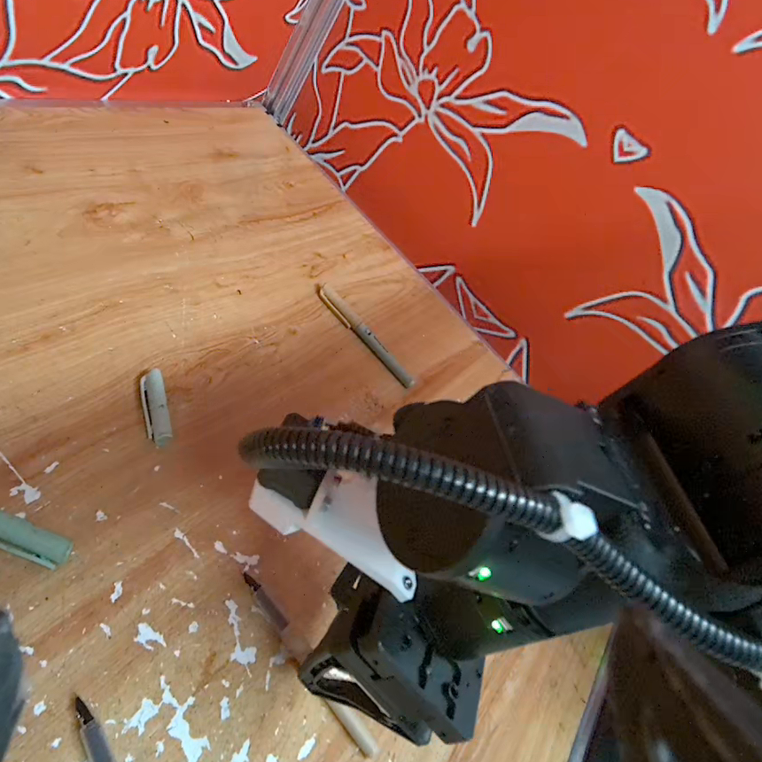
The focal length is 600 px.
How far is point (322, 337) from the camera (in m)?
0.602
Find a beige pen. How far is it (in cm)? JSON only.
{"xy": [342, 310], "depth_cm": 63.9}
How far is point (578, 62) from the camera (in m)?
0.694
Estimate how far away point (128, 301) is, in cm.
50.6
